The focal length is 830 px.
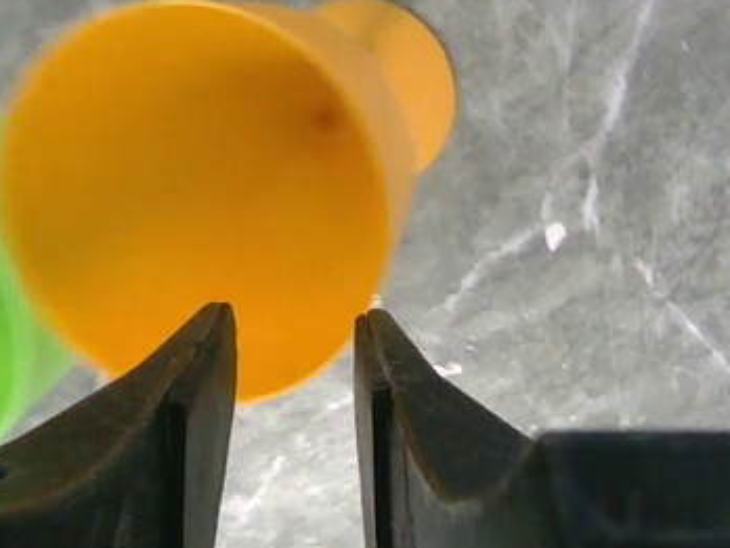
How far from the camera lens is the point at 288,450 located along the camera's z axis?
1.224ft

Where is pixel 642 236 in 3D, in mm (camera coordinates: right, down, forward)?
(103, -14, 312)

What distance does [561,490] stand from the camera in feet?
0.13

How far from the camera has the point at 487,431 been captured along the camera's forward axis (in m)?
0.09

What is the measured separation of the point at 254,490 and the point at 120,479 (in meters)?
0.32

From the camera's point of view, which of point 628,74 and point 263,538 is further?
point 263,538

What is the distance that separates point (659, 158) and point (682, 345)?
75 mm

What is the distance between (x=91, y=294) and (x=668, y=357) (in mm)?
232

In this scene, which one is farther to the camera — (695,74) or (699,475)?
(695,74)

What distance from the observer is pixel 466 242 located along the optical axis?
0.33 meters

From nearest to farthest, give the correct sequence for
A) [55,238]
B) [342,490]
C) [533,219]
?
1. [55,238]
2. [533,219]
3. [342,490]

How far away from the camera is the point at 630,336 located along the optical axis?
327 millimetres

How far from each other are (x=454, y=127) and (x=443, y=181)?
22 millimetres

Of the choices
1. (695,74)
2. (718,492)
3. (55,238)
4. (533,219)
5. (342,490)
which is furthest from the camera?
(342,490)

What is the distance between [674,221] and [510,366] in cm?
8.5

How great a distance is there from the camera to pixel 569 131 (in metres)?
0.30

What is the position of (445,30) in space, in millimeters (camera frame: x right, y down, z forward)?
(29, -89, 297)

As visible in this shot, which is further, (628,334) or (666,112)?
(628,334)

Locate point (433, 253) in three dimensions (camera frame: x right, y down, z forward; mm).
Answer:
(27, -9, 328)

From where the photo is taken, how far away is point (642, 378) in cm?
33.2

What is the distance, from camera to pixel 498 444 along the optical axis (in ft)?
0.27

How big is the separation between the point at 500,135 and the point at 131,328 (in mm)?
173

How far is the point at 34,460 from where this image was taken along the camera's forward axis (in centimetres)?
7.9
